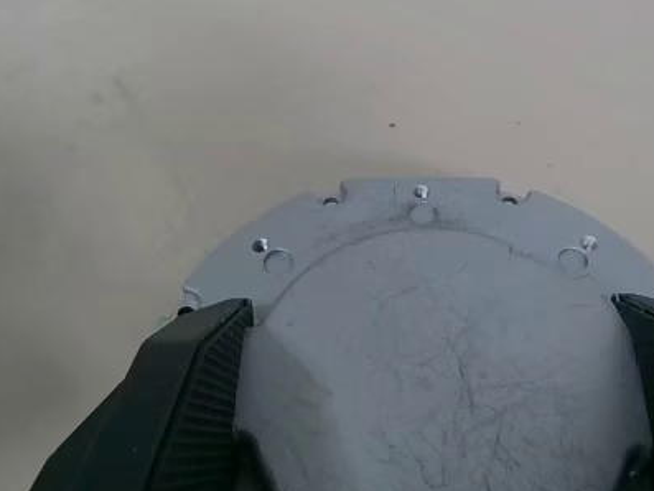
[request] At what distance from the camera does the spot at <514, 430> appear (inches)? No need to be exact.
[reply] ~3 in
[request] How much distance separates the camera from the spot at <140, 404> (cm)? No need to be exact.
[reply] ~7 cm
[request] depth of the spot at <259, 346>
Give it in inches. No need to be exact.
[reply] ~4 in
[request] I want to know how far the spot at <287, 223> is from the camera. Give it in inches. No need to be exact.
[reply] ~4 in
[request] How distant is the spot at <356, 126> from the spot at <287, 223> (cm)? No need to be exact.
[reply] ~5 cm
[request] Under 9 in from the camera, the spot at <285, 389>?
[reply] yes
